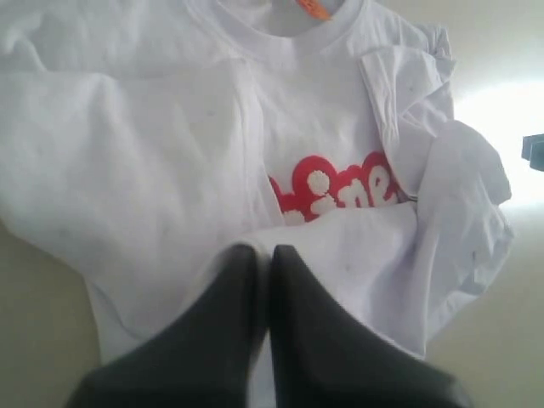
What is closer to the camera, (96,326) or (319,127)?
(96,326)

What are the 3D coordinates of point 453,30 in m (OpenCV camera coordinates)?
(0.212, -0.179, 0.488)

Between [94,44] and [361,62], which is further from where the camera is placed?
[361,62]

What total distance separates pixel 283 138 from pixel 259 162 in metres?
0.03

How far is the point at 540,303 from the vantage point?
53.7 centimetres

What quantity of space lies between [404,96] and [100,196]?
280mm

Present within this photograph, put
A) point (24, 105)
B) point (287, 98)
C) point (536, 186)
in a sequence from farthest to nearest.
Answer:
1. point (536, 186)
2. point (287, 98)
3. point (24, 105)

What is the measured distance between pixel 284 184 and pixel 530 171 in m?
0.46

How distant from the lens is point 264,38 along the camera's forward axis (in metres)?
0.28

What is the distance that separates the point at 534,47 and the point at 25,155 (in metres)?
0.73

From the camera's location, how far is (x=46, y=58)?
200 millimetres

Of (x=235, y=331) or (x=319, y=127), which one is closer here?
(x=235, y=331)

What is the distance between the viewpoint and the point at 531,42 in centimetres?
64.9

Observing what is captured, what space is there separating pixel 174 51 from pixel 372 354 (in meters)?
0.22

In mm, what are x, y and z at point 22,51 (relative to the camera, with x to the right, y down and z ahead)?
(-114, -61, 194)

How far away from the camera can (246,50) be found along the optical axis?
0.27m

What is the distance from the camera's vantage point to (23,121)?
7.23 inches

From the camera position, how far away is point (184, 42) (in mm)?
245

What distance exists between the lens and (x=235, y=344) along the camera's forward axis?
6.7 centimetres

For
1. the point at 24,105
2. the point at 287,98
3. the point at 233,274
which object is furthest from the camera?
the point at 287,98

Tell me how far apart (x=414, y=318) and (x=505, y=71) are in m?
0.40

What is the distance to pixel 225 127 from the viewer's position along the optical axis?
244 millimetres

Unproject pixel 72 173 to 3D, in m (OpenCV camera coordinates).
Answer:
(-0.090, -0.005, 0.191)
